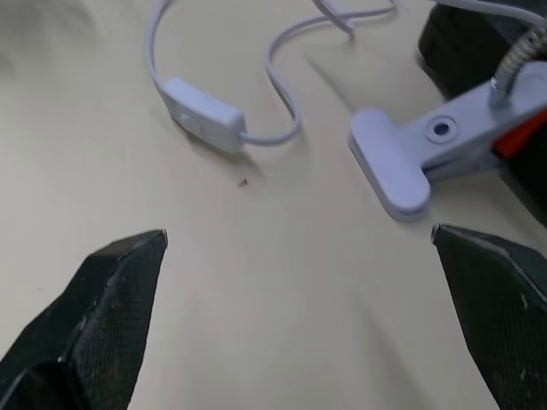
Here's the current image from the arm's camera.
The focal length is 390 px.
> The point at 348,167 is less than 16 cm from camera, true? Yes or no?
no
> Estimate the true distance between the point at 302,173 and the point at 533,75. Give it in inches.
5 in
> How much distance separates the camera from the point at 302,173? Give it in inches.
9 in
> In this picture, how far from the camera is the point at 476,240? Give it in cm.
9 cm
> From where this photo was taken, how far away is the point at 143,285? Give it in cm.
9 cm
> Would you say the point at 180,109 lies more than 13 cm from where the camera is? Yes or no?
yes
